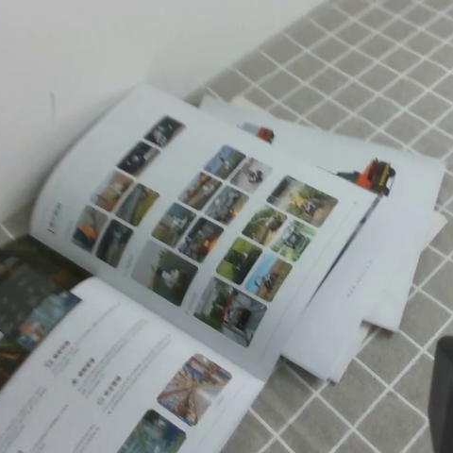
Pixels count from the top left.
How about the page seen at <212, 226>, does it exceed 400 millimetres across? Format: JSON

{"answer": false}

